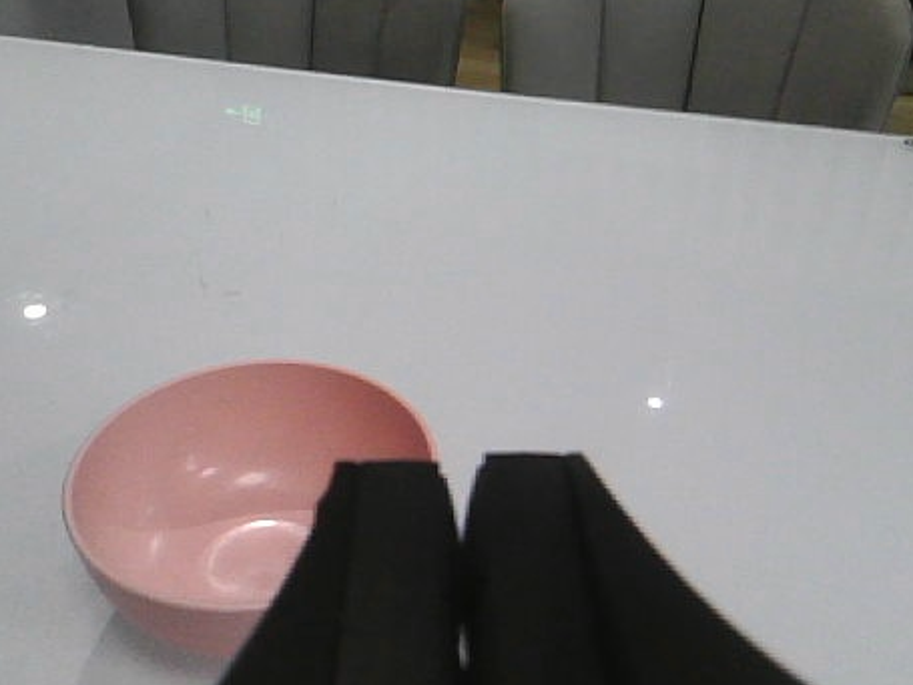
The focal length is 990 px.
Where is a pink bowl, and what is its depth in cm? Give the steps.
Position in the image: (233, 489)
Edges: (108, 598), (342, 371)
Size in pixels = sqrt((342 - 108)^2 + (598 - 371)^2) = 326 px
Real size ≈ 13.0 cm
Depth = focal length * real size / size in pixels = 990 * 13.0 / 326 = 39.5 cm
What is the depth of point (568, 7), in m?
1.232
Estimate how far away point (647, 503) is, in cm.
44.0
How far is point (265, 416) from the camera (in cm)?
41.7
